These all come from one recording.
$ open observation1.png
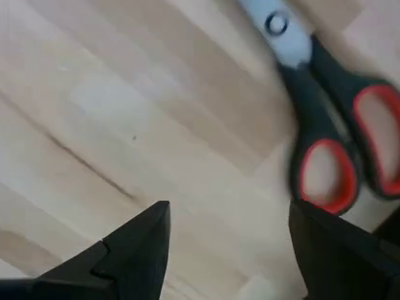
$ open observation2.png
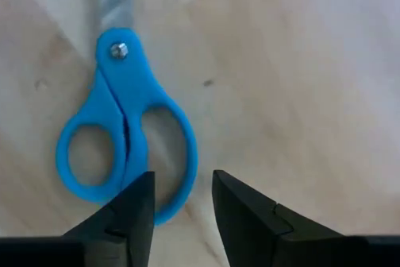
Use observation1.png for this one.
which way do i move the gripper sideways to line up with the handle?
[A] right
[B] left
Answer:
[A]
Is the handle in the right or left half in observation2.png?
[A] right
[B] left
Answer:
[B]
